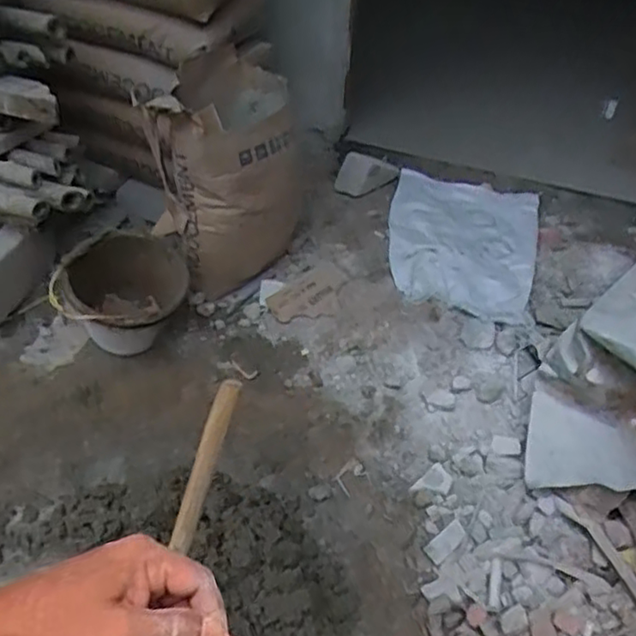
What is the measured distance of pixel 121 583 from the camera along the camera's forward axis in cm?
37.5

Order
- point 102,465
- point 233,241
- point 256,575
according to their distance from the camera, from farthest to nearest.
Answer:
point 233,241 → point 102,465 → point 256,575

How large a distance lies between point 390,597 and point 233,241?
0.871 m

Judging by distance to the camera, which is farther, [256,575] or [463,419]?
[463,419]

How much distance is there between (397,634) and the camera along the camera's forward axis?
1252mm

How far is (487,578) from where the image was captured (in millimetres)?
1307

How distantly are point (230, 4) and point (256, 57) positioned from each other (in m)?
0.136

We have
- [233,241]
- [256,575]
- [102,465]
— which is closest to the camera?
[256,575]

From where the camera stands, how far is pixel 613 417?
57.45 inches

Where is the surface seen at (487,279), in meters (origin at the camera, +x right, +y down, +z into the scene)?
(0.444, -0.100, 1.768)

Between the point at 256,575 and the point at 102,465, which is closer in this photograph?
the point at 256,575

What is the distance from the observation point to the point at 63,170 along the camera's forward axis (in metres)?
1.692

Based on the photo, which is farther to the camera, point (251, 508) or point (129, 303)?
point (129, 303)

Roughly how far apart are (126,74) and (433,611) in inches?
56.72

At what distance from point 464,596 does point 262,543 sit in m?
0.401

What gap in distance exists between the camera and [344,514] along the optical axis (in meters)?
1.416

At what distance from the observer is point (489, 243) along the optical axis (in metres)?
1.907

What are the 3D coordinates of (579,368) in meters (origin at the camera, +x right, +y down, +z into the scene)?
(0.559, 0.107, 1.444)

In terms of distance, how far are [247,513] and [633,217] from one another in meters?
1.348

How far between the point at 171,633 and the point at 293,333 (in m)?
1.344

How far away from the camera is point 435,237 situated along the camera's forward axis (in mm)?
1883

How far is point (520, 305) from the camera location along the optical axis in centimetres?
170.2

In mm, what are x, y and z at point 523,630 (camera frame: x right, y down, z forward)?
(364, 554, 1196)
